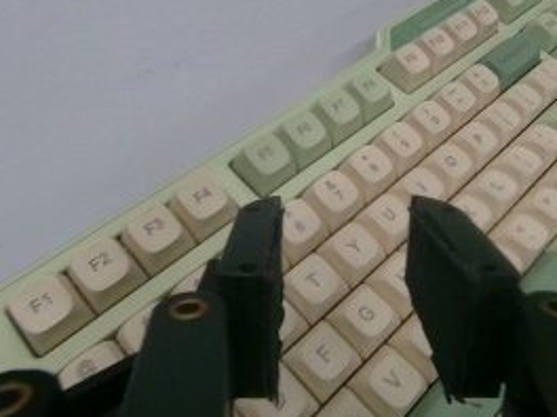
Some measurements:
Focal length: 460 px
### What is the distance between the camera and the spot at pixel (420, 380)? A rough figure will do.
13cm.

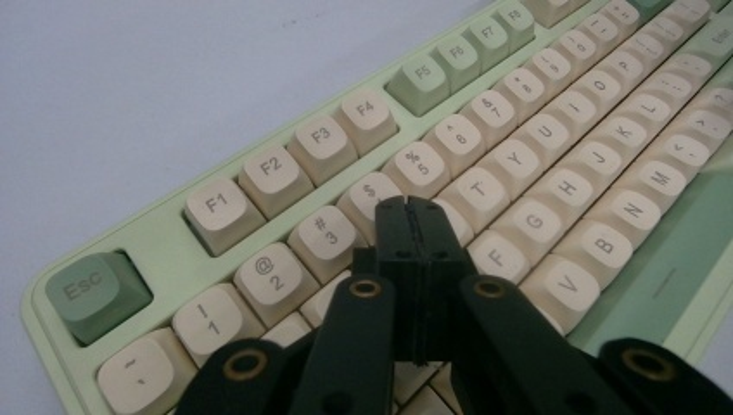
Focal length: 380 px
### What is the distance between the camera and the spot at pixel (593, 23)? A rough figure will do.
16cm.

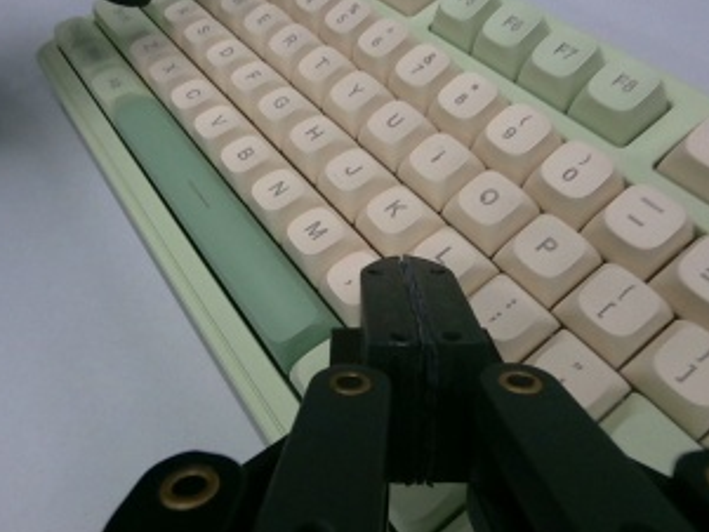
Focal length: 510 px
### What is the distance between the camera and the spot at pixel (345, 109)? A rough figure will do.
15cm.

